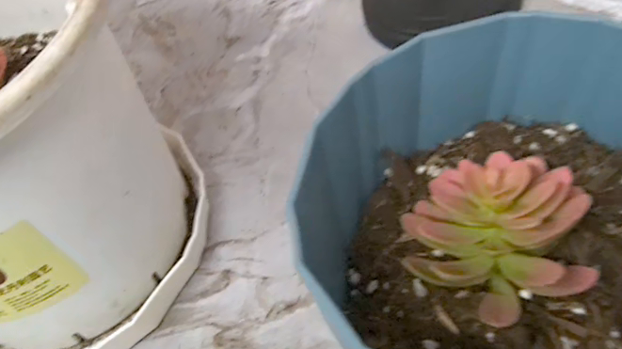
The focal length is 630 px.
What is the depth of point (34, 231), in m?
0.25
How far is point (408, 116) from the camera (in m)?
0.24
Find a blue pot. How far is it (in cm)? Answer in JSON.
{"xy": [516, 66], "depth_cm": 23.6}
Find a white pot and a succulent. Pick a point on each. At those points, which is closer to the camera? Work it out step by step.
White pot: pixel (26, 218), depth ≈ 24.3 cm
Succulent: pixel (503, 207), depth ≈ 20.3 cm
Depths: 20.3 < 24.3
Closer: succulent
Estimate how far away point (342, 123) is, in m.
0.22
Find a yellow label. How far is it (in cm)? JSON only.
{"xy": [2, 281], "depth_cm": 25.3}
